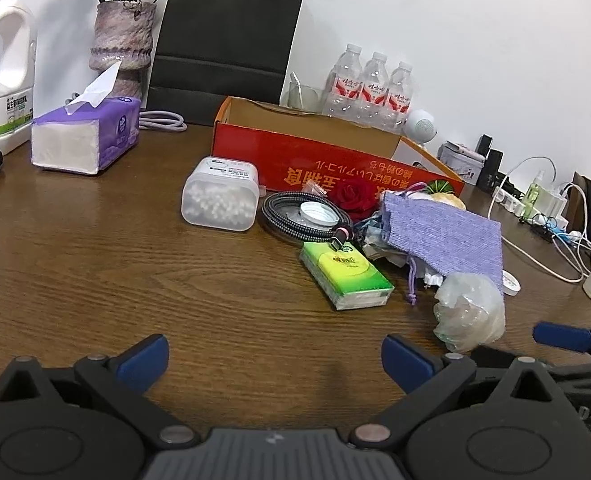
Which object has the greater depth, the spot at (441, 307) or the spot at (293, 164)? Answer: the spot at (293, 164)
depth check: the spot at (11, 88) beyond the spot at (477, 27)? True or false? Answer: false
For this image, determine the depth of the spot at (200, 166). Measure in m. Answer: 0.300m
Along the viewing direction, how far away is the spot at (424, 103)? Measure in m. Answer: 0.743m
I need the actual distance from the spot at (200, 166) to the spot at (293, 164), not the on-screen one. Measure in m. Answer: 0.112m
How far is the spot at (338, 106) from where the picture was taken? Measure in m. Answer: 0.687m
